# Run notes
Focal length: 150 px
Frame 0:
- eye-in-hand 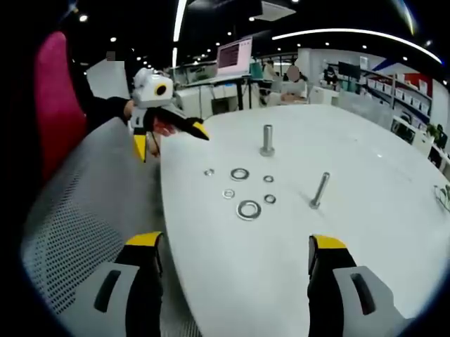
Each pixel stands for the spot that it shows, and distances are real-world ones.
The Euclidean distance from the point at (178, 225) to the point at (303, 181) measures 22.5 cm.
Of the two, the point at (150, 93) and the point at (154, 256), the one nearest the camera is the point at (154, 256).
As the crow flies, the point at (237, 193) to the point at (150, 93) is 23.2 cm.
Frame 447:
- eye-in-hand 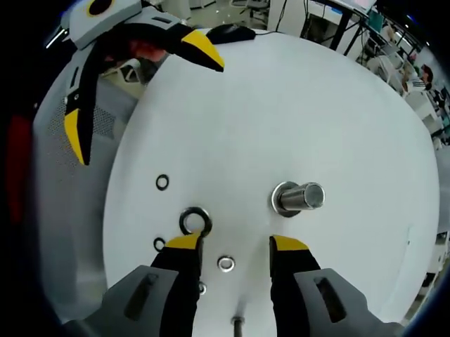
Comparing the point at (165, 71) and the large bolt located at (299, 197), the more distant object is the point at (165, 71).
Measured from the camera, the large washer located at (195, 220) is 15.2 cm away.
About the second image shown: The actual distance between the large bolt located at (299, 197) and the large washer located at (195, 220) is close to 10.8 cm.
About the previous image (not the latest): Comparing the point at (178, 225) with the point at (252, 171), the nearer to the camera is the point at (178, 225).
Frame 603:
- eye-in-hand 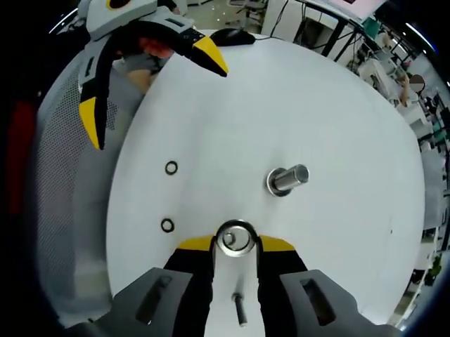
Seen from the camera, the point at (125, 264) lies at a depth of 15.2 cm.
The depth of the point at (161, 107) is 20.9 cm.
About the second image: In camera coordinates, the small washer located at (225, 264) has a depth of 13.8 cm.
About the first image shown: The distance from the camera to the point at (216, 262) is 15.1 cm.
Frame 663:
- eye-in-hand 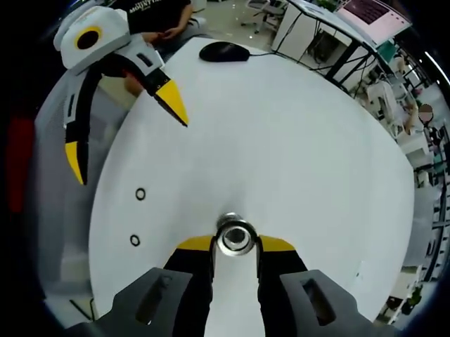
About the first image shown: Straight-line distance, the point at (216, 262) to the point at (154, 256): 9.7 cm.
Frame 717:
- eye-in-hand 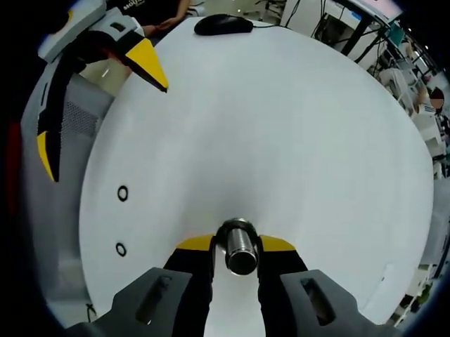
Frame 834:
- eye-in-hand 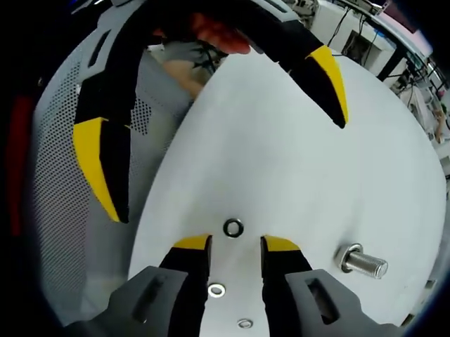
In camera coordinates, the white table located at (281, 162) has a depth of 14.9 cm.
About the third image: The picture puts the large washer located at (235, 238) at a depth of 13.1 cm.
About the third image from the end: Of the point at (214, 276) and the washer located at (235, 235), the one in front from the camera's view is the washer located at (235, 235).
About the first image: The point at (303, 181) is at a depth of 25.2 cm.
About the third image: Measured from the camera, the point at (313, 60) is 26.7 cm away.
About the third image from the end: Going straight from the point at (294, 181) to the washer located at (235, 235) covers 14.2 cm.
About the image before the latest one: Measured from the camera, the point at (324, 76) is 17.5 cm away.
